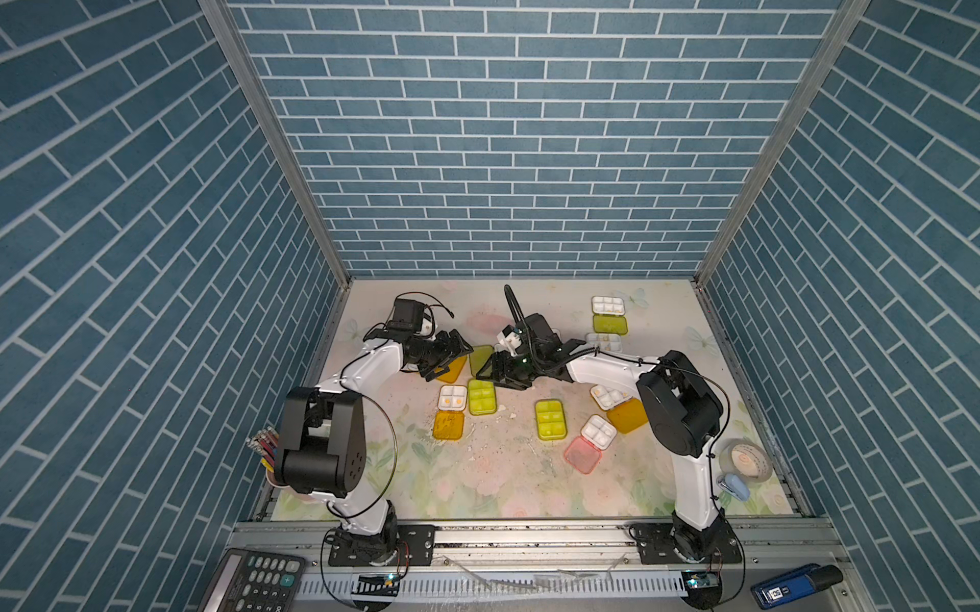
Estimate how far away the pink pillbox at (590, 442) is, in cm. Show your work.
Actual span ≈ 14.5 cm
Edge pixels: (574, 468), (607, 416)
Span in pixels = √((607 − 574)² + (468 − 416)²) = 62 px
Focal length ≈ 380 px
Depth = focal length × actual span / span in pixels = 380 × 14.5 / 62 = 88.9 cm
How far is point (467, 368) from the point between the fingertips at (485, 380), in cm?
11.5
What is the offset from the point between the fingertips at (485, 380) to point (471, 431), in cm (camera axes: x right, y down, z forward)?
-3.3, 12.2, -0.6
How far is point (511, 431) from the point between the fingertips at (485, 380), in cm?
14.0
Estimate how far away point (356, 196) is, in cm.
103.7
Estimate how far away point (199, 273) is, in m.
0.68
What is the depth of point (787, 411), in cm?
89.9
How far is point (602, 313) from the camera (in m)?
1.14
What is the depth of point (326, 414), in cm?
50.5
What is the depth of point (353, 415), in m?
0.47
